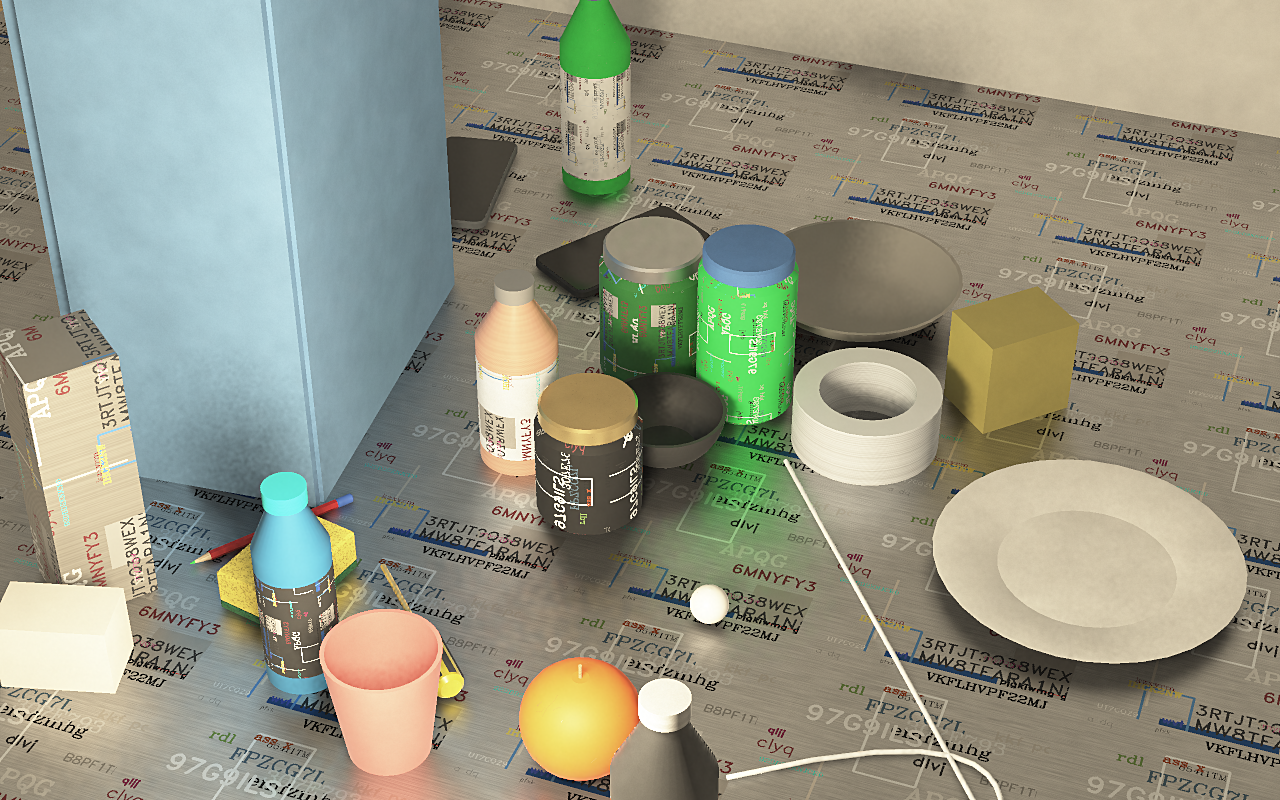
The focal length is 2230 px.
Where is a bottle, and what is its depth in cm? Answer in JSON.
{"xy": [513, 372], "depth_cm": 166.5}
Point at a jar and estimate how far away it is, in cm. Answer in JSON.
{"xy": [748, 320], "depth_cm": 170.8}
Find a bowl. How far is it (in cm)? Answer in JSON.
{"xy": [871, 280], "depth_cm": 193.5}
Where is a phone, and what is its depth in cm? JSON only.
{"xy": [476, 178], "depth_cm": 206.2}
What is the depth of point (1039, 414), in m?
1.785
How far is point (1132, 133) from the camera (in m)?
2.147
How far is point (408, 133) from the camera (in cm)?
175.5
